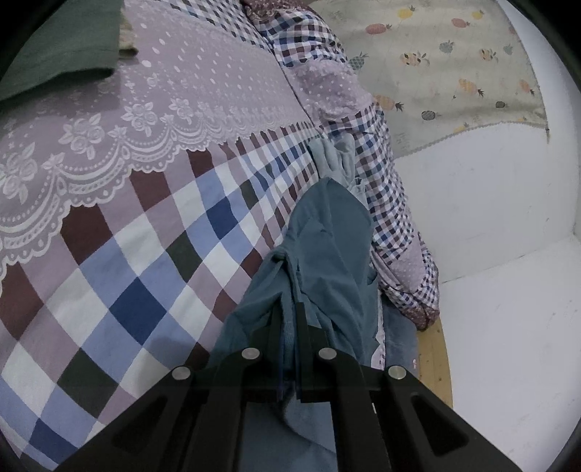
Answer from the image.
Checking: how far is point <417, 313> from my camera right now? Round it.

110 centimeters.

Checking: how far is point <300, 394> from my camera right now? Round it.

6 centimeters.

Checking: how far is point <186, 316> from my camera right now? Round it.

12 centimeters.

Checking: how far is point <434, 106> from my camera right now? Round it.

84 centimeters.

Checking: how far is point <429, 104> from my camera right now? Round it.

84 centimeters.

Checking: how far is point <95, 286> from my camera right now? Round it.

7 centimeters.

